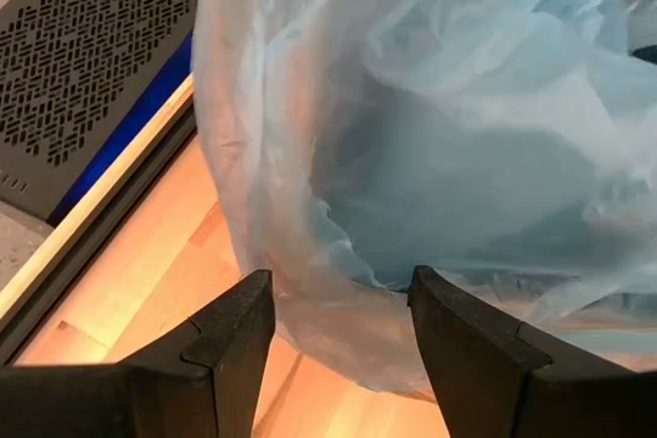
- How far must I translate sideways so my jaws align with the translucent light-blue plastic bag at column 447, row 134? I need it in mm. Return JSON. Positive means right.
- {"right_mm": 26}
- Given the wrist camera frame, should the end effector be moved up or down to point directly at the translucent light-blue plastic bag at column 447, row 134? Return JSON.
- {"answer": "up"}
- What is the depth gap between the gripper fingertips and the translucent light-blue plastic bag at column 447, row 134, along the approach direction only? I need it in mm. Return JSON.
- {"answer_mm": 11}
